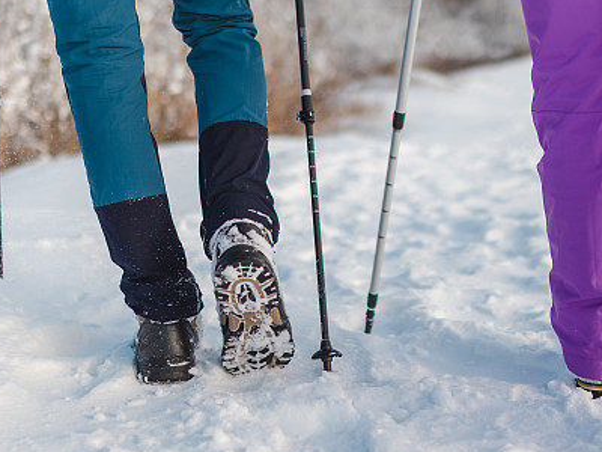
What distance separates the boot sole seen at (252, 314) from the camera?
5.4 feet
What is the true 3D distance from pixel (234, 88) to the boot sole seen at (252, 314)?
1.2 feet
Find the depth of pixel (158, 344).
5.5 feet
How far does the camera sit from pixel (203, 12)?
5.6 feet
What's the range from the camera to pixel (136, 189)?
5.5 feet
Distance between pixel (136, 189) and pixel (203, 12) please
1.0 feet
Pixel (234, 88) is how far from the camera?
5.7 feet
